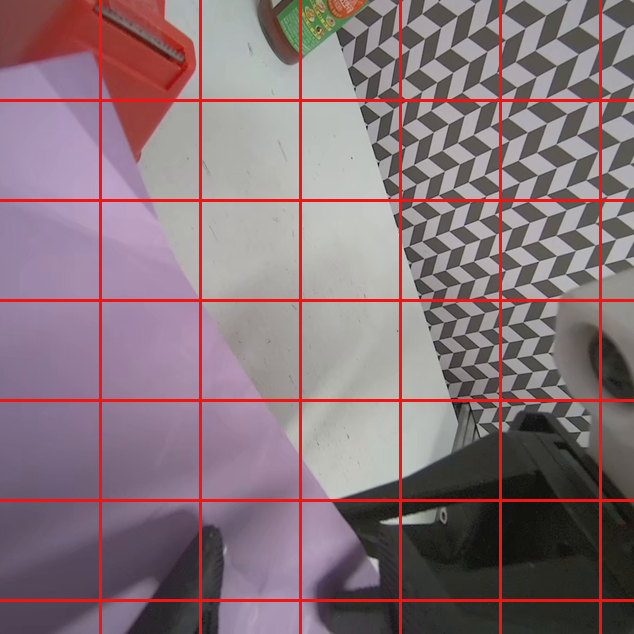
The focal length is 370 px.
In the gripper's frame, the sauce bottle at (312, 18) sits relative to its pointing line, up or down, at 162 millimeters up.
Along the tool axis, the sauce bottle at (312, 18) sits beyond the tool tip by 332 millimeters.
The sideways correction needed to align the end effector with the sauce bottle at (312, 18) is 31 millimeters to the right.
